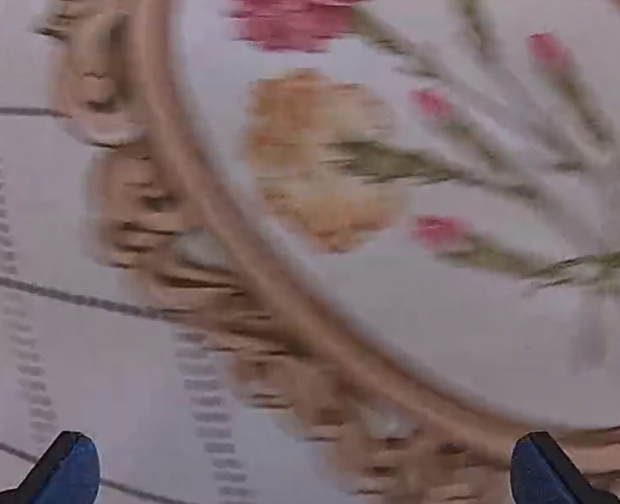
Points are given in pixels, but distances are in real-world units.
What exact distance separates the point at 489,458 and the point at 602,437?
3.7 centimetres

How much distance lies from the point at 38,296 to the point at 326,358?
0.285ft

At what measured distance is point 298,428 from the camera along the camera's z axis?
0.132m

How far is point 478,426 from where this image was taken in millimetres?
129

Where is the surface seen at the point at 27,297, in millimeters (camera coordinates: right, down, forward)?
(-85, 13, 138)

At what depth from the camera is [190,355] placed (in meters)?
0.134

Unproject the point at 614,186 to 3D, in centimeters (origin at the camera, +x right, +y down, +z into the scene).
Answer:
(8.8, -2.0, 13.0)

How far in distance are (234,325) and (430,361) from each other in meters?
0.053

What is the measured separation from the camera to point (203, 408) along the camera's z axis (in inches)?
5.26

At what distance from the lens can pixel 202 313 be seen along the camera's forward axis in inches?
5.31

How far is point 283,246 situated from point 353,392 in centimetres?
4.3

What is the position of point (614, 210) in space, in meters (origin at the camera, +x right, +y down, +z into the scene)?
(0.088, -0.013, 0.129)

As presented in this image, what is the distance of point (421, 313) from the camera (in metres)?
0.132

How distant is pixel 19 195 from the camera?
14.0 cm

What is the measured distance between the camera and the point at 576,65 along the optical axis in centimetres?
13.2

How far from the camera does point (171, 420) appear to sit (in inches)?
5.27

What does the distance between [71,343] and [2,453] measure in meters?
0.049

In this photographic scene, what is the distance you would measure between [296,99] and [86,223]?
2.71 inches
